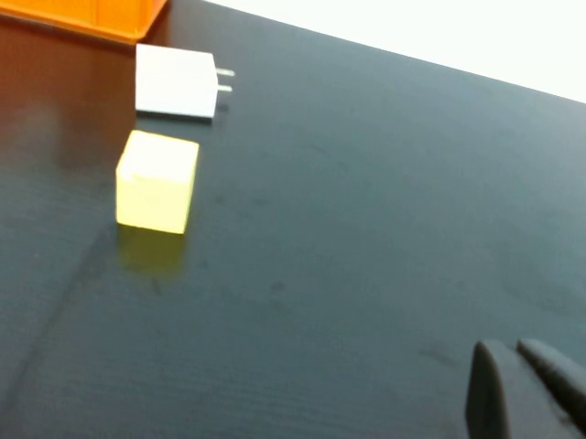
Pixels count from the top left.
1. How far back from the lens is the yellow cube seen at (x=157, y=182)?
0.269 meters.
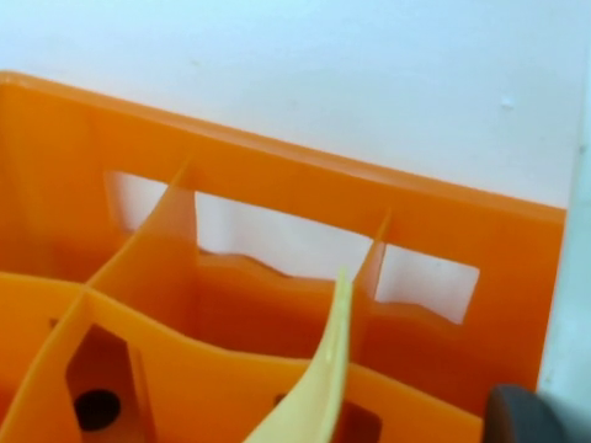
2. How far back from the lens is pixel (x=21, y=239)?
0.258 meters.
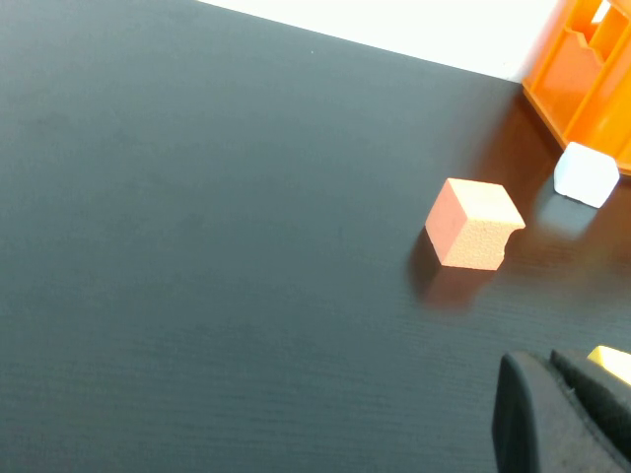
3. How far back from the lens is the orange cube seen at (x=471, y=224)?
0.334 meters.
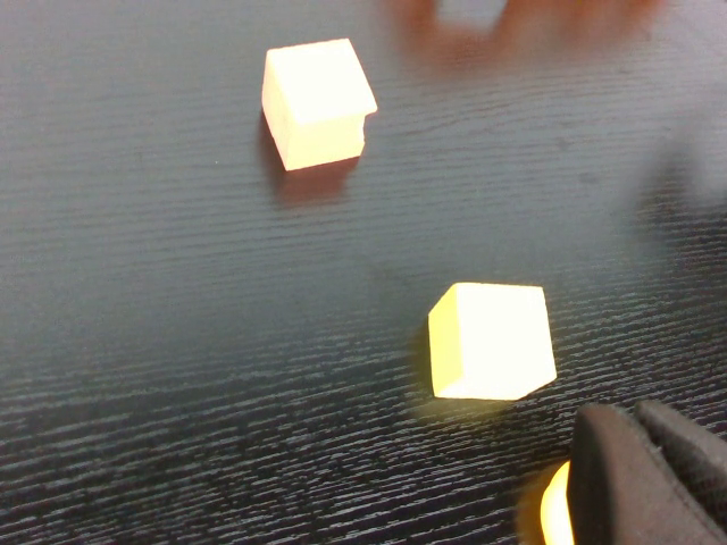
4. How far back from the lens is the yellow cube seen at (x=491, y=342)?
0.256 meters.
